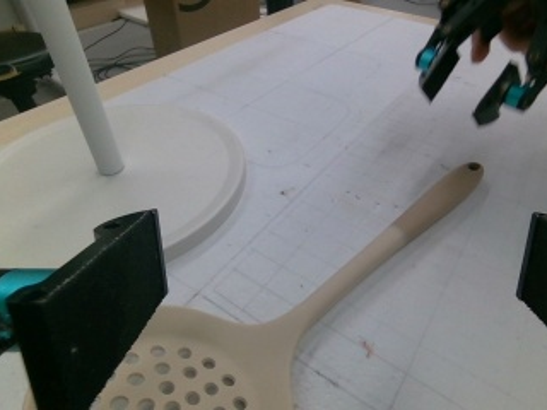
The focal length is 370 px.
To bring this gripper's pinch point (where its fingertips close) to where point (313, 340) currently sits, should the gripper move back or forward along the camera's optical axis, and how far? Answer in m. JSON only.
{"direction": "forward", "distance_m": 0.093}

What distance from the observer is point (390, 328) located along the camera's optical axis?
0.209 meters

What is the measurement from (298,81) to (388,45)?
0.192 m

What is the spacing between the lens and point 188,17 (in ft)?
5.158

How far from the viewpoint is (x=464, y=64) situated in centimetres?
49.1

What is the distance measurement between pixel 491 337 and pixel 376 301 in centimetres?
6.7

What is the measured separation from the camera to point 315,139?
0.356 m

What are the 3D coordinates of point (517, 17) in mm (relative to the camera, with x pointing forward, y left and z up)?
(274, -191, 147)

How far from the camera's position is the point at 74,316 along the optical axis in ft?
0.208

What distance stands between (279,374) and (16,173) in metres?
0.259

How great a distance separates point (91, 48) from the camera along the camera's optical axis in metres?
2.228

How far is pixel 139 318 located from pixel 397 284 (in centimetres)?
18.4

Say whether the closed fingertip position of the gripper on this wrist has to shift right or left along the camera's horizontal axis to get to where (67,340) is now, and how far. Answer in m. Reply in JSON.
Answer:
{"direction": "left", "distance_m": 0.052}

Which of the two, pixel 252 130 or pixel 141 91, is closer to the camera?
pixel 252 130

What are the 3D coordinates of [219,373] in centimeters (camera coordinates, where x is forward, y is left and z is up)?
(19.4, 2.7, -8.7)

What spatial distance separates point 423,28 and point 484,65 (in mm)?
158

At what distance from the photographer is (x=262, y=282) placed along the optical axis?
0.235m

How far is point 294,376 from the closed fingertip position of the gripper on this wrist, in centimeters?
11.4

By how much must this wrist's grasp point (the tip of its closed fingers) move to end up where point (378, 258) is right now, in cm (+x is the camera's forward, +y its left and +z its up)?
(12.7, -5.0, -2.8)

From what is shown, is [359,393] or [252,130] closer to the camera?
[359,393]

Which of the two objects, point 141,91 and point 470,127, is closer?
point 470,127

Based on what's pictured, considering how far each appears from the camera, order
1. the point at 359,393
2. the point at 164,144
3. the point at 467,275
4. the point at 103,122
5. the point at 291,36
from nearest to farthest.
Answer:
the point at 359,393 < the point at 467,275 < the point at 103,122 < the point at 164,144 < the point at 291,36

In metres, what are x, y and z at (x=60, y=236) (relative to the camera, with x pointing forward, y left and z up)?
(0.254, 0.138, -0.021)

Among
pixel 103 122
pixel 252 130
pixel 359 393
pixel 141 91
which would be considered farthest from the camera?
pixel 141 91

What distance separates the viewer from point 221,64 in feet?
1.604

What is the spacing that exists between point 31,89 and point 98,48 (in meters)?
1.354

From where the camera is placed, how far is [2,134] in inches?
15.77
